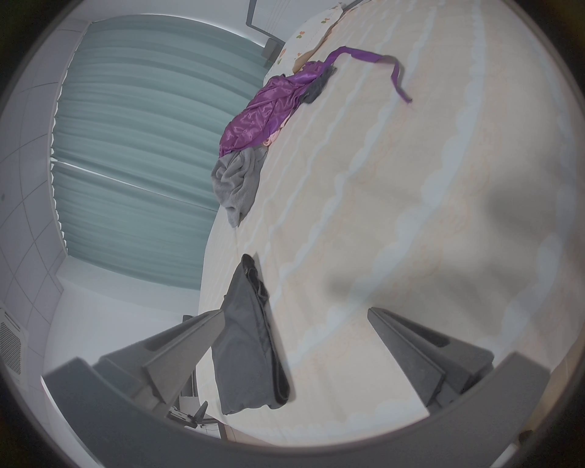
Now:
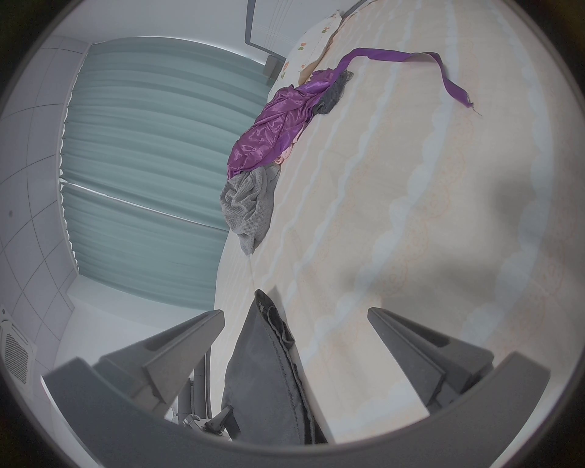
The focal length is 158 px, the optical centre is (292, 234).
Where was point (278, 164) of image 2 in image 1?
[266, 146]
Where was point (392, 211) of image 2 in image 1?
[337, 182]
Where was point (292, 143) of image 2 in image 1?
[279, 128]
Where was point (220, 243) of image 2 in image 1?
[209, 222]
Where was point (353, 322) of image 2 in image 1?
[305, 265]
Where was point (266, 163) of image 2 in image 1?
[255, 145]
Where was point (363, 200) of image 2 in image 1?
[320, 175]
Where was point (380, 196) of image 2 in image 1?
[332, 171]
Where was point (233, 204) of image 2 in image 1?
[223, 180]
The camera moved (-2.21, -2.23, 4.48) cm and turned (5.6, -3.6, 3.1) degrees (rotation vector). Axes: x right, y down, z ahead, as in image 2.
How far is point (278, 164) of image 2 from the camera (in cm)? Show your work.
Match in image 1: (266, 146)
Lens distortion: too large to triangulate
Depth by eye ≈ 39.4 cm
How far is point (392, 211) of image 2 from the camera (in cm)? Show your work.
Match in image 1: (337, 182)
Lens distortion: too large to triangulate
Depth by eye ≈ 10.3 cm
